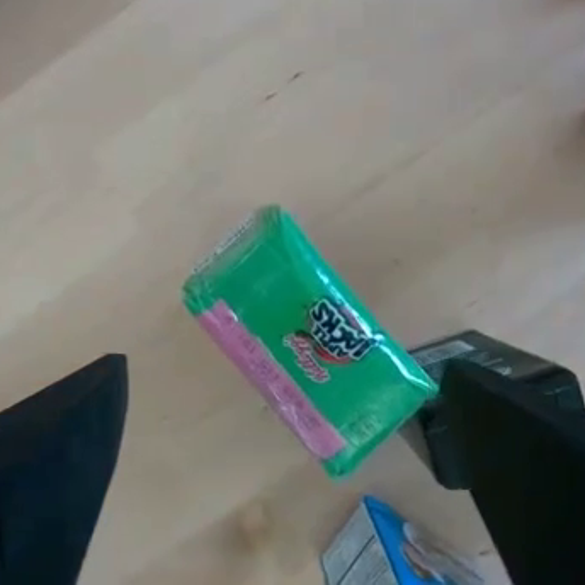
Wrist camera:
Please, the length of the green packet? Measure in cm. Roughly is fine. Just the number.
7
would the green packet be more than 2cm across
Yes
